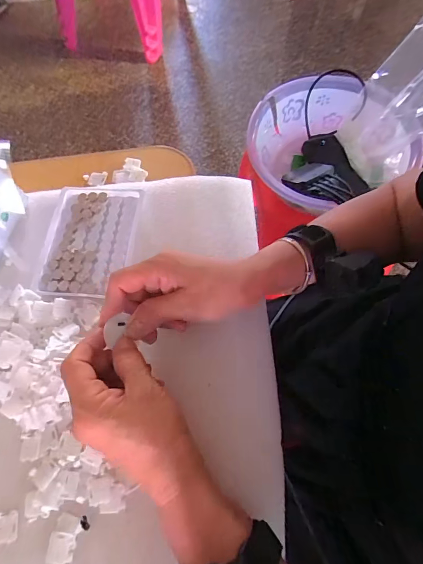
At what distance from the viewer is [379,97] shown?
66.0 cm

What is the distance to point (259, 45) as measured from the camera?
1575 millimetres

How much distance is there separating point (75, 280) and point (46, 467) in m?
0.166

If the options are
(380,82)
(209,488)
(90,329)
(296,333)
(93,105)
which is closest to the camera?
(209,488)

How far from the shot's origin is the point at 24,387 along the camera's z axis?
308 mm

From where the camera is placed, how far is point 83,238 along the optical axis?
0.378 m

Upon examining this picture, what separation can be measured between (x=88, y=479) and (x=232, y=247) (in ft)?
0.820

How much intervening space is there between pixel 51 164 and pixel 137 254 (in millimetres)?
191

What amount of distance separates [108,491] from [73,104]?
1.573 meters

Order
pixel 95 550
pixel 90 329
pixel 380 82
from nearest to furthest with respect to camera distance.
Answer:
1. pixel 95 550
2. pixel 90 329
3. pixel 380 82

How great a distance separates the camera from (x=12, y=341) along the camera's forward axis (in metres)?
0.324

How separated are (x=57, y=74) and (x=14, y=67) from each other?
0.221 m

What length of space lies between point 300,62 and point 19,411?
169.2cm

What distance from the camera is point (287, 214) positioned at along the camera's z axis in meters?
0.635

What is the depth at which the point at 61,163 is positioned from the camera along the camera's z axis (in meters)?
0.449

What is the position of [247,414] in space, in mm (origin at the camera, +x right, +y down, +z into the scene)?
(31, 114, 308)

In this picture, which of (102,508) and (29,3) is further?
(29,3)

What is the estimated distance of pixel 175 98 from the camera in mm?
1486

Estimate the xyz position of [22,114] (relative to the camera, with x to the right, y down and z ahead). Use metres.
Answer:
(-0.779, -0.692, 1.468)

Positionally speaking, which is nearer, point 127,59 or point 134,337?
point 134,337

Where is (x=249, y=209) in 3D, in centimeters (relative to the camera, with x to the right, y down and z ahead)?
(4.2, -8.1, 40.3)

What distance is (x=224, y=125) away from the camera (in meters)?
1.396

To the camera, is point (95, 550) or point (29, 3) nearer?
point (95, 550)
